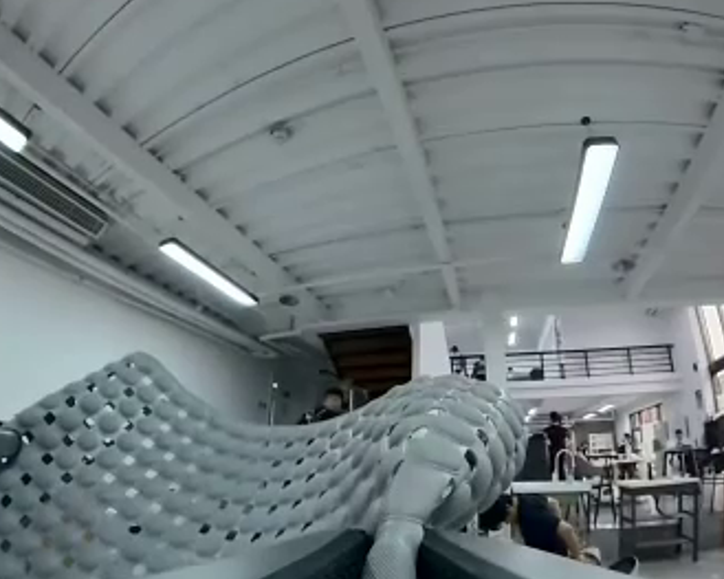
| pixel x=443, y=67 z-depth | 157.7 cm |
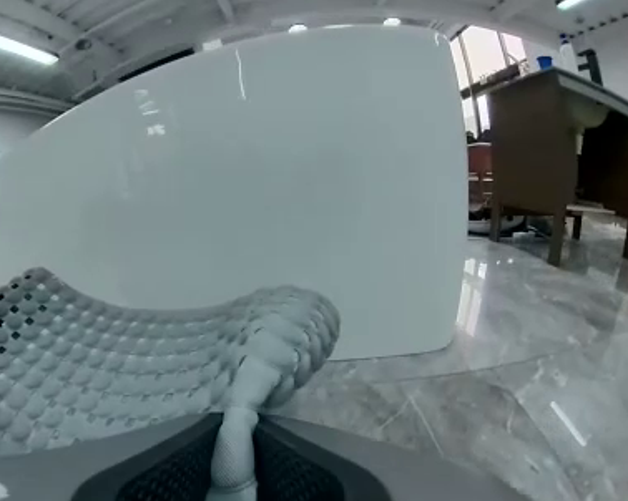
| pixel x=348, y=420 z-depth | 32.0 cm |
